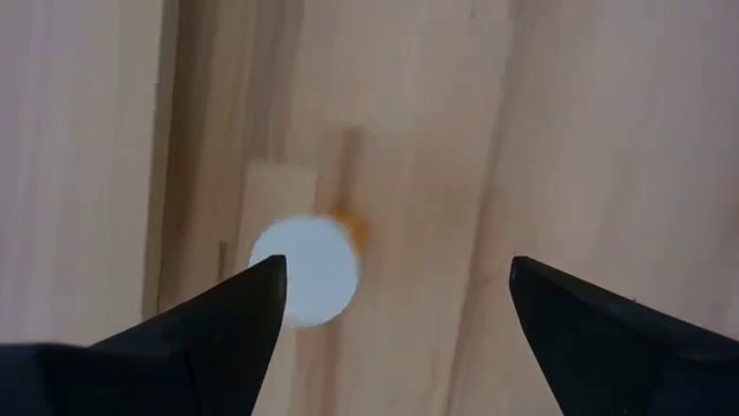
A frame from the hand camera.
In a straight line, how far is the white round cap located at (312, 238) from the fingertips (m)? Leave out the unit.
0.054
